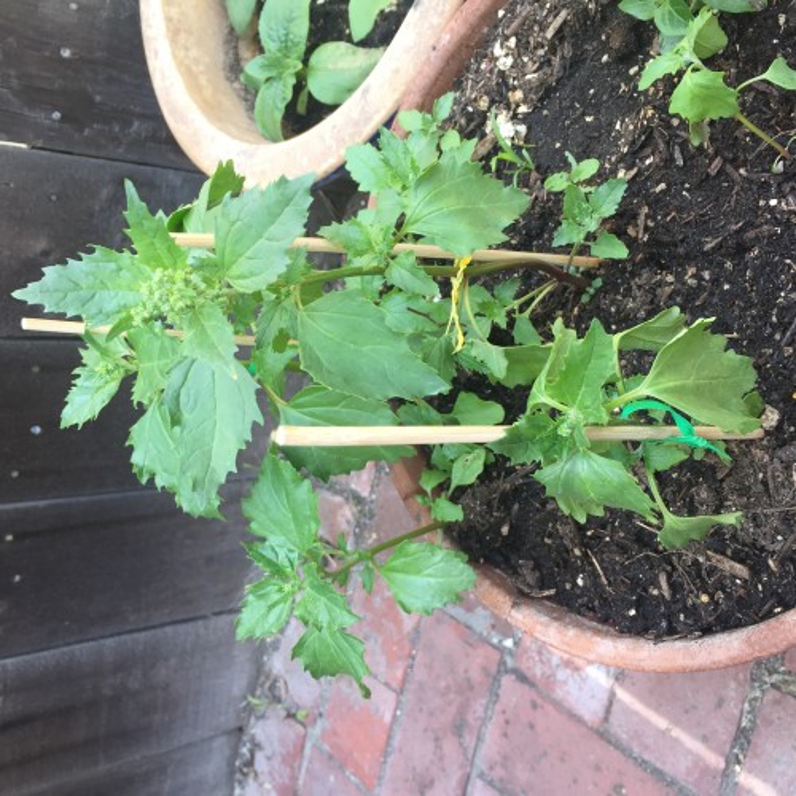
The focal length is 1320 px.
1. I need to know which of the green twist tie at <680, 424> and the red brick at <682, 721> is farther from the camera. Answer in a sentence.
The red brick is further.
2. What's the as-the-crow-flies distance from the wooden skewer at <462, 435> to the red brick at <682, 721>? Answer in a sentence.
I get 38.2 cm.
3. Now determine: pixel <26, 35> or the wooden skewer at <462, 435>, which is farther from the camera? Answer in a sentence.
My answer is pixel <26, 35>.
